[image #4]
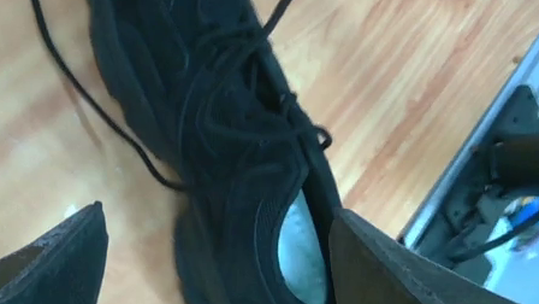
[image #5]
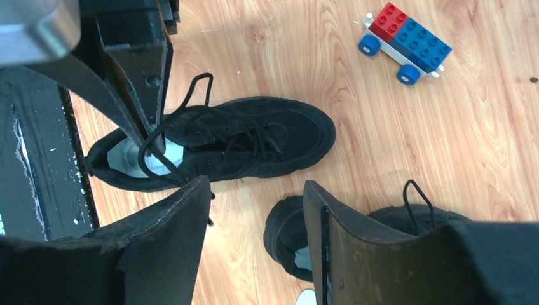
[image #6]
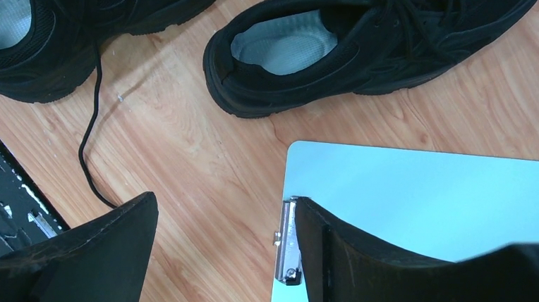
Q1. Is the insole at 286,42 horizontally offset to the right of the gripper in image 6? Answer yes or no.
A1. yes

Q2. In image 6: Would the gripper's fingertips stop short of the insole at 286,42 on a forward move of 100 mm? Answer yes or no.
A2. yes

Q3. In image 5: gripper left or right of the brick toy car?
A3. left

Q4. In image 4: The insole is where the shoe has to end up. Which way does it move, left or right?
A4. right

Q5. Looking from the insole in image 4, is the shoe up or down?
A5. up

